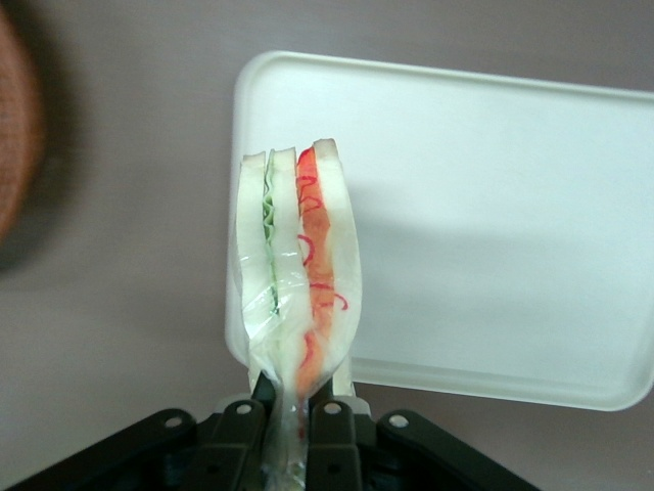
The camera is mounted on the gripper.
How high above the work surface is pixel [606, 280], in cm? 0.0
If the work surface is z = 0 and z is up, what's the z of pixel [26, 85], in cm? 5.1
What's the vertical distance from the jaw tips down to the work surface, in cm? 18.4
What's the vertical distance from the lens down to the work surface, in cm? 32.7
